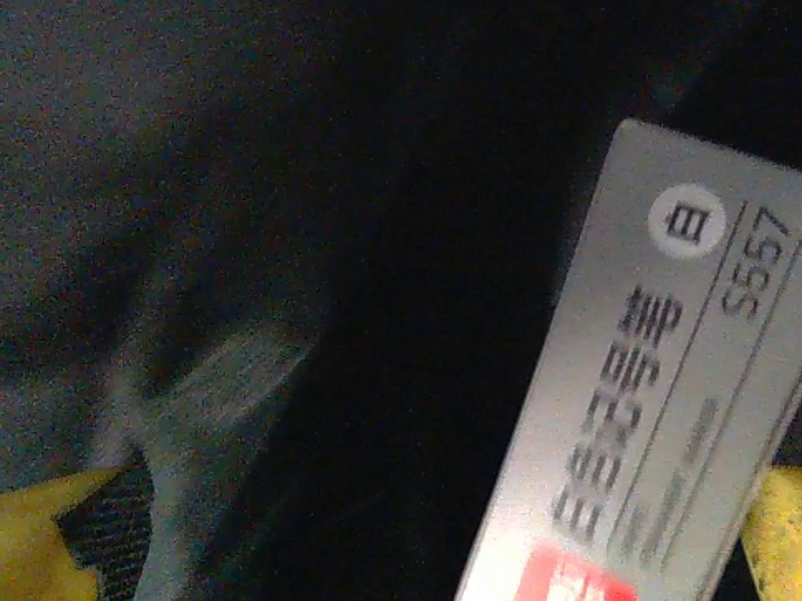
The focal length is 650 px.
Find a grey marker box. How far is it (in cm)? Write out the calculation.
Location: (718, 259)
Opposite edges: (535, 375), (771, 455)
Apparent size = sqrt((771 - 535)**2 + (455 - 375)**2) = 249 px
Real size ~ 3.2 cm
Depth = focal length * real size / apparent size = 650 * 3.2 / 249 = 8.4 cm
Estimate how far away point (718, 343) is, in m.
0.085
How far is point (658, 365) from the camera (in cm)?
8.7
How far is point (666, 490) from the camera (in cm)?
8.7
